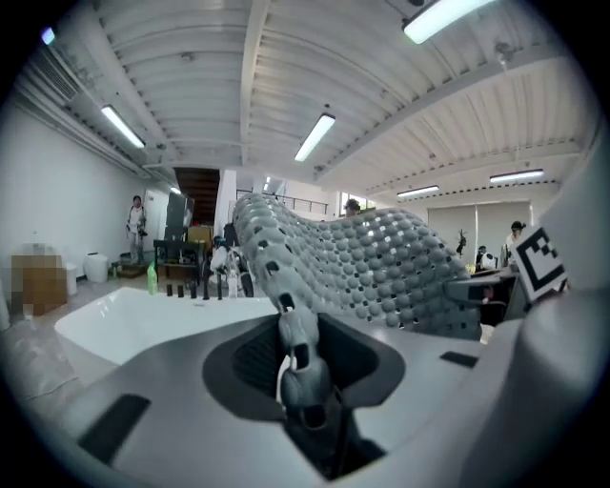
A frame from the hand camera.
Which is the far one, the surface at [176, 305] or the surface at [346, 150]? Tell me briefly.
Probably the surface at [346, 150].
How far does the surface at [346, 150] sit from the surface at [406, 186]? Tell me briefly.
Just about 6.7ft.
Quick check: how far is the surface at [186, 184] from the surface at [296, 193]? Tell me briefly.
Best guess: 13.1ft.
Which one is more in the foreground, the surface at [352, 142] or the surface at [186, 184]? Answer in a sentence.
That would be the surface at [352, 142].
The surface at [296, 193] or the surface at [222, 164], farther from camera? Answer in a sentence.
The surface at [296, 193], it's more distant.
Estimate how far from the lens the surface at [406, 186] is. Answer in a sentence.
The camera is 10.3ft from the surface at [406, 186].
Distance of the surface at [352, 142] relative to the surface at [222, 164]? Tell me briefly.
Around 9.3ft, point to point.
